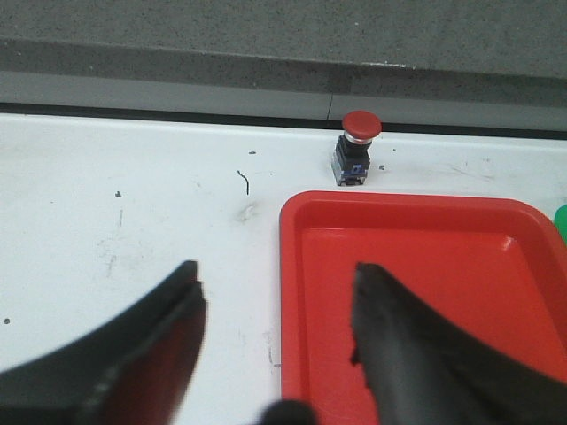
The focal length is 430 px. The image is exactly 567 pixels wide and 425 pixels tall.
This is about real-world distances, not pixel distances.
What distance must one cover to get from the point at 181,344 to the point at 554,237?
40.9 centimetres

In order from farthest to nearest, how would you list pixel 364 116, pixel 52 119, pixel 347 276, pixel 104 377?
pixel 52 119
pixel 364 116
pixel 347 276
pixel 104 377

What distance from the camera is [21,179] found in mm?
428

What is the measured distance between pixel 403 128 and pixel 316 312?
0.915 ft

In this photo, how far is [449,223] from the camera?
42.5cm

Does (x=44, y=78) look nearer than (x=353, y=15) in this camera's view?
Yes

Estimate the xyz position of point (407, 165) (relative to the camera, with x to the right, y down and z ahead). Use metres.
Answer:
(0.140, -0.032, 0.494)

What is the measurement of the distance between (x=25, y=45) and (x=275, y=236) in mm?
305

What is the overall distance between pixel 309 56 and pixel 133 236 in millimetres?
248

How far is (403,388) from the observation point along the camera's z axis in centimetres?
8.6

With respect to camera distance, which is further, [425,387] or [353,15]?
[353,15]

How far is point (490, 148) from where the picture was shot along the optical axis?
0.527 meters

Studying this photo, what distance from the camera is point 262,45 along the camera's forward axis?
45.1 cm

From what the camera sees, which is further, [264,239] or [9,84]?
[9,84]

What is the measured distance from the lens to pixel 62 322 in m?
0.340

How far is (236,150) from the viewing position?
48.2 centimetres

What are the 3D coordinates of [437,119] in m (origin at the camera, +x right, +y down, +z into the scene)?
(0.185, -0.088, 0.529)

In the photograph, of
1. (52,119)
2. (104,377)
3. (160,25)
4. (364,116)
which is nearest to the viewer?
(104,377)

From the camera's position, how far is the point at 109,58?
17.24 inches

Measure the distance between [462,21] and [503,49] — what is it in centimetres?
6.5

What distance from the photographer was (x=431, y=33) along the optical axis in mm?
500

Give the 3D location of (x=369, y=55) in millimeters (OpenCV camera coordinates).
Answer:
(90, -145, 458)

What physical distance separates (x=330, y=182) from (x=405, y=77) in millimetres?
136
